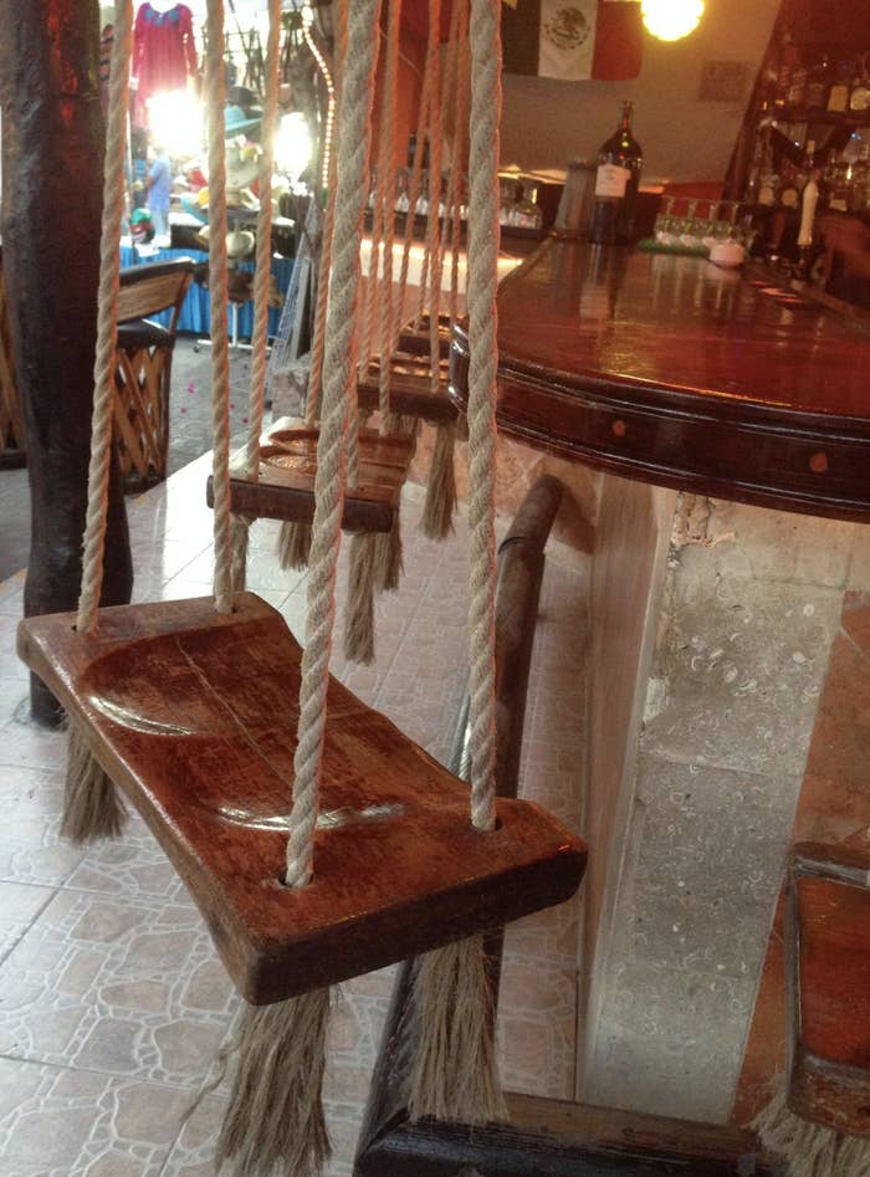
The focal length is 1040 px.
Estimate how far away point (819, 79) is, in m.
4.203
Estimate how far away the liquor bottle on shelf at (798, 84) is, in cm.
446.1
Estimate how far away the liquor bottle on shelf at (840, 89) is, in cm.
393.8
